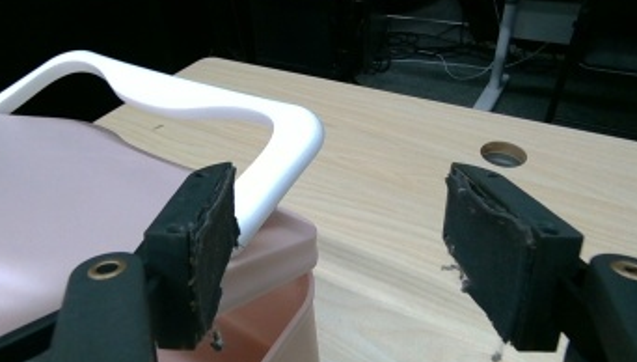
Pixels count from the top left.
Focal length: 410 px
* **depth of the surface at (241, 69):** 69.5 centimetres.
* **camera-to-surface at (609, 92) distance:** 167.2 centimetres.
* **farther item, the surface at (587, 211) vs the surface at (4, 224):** The surface at (587, 211).
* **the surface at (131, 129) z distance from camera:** 57.2 centimetres.
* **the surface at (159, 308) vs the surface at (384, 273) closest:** The surface at (159, 308).
